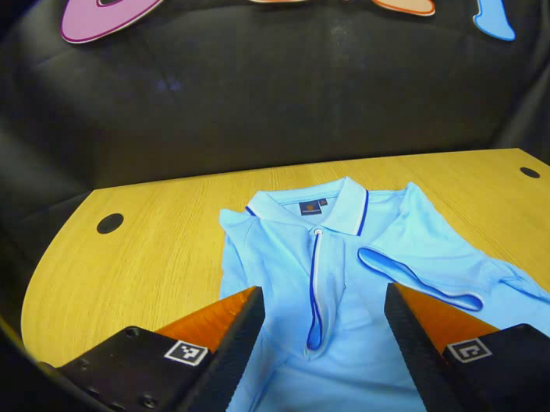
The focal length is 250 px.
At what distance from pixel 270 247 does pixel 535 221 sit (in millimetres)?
390

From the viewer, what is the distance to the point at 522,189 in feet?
0.938

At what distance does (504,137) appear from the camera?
1.324 feet

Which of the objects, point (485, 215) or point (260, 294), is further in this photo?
point (485, 215)

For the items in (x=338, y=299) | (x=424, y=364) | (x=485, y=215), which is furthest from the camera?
(x=485, y=215)

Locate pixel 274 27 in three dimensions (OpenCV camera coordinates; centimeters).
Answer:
(-1.8, -29.8, 28.2)

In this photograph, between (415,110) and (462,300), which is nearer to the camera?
(462,300)

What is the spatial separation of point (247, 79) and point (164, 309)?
1.185ft

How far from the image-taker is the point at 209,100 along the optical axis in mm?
357

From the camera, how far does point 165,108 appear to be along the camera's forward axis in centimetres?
35.7

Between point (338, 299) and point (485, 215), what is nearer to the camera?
point (338, 299)

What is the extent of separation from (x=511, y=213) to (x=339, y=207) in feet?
0.891

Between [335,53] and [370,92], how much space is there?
9.8 centimetres

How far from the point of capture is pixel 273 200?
345 millimetres

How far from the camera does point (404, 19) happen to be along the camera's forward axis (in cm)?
25.8

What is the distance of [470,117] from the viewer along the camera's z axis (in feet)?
1.254

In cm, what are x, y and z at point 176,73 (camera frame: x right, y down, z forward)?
(-16.7, -22.8, 32.0)

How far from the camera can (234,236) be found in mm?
288

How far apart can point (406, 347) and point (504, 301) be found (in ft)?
0.508

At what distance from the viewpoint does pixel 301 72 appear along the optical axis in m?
0.333

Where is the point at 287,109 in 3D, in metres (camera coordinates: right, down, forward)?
(0.015, -0.176, 0.375)

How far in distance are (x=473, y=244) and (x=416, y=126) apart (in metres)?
0.292

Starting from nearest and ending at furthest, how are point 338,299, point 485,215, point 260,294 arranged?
point 260,294
point 338,299
point 485,215
